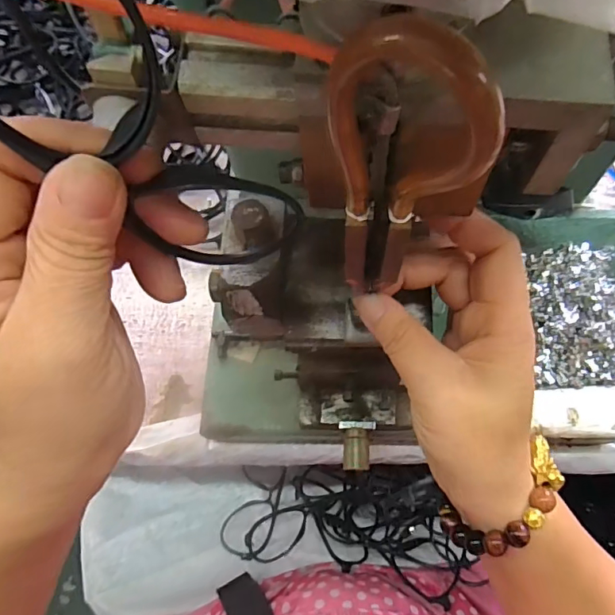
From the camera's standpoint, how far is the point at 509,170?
0.360 meters

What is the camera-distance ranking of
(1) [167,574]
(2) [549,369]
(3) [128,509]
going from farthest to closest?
(3) [128,509] > (1) [167,574] > (2) [549,369]

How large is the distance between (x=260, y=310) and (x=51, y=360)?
0.400ft

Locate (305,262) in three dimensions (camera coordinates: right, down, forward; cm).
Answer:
(0.1, -2.3, 27.7)

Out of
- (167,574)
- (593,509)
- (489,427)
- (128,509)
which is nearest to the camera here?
(489,427)

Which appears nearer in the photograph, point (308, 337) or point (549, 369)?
point (308, 337)

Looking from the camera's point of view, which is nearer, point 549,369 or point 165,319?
point 549,369

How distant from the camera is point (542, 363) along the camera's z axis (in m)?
0.362

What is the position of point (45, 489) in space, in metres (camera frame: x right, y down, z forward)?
(-0.087, 0.063, 0.181)

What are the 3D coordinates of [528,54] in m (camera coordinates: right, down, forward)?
(0.064, -0.072, 0.140)

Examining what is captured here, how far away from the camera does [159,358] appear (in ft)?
1.491

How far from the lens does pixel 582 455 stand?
0.390m

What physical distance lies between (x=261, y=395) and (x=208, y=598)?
23.5cm

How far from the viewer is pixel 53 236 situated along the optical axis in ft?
0.502

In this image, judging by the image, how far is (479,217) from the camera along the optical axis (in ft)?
0.716

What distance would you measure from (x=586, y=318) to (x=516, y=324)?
20.2 centimetres

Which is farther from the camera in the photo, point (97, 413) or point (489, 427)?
point (489, 427)

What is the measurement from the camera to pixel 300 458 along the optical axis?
417 millimetres

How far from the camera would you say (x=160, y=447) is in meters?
0.427

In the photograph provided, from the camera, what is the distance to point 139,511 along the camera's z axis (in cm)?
57.1

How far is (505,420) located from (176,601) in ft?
1.381

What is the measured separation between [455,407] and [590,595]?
0.420 ft

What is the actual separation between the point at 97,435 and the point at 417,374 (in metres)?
0.126
